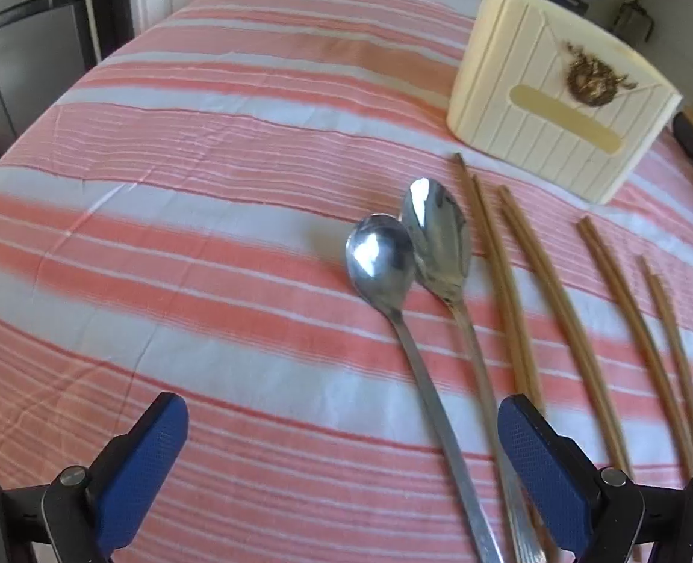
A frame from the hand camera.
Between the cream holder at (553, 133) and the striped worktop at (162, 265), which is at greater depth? cream holder
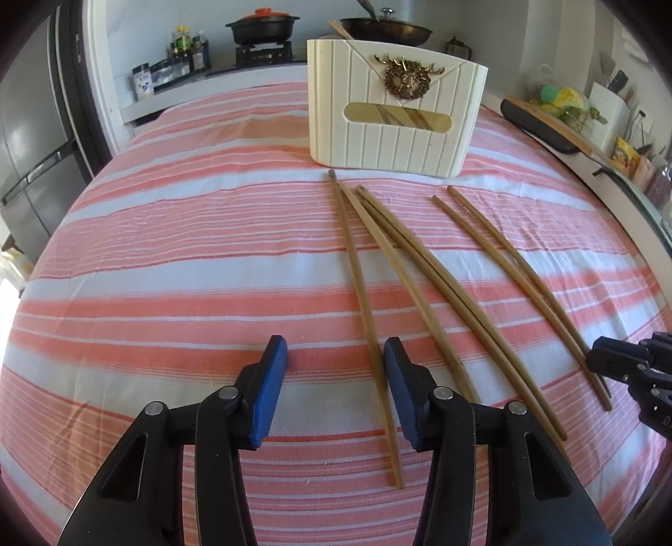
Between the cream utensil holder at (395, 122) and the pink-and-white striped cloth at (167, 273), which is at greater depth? cream utensil holder
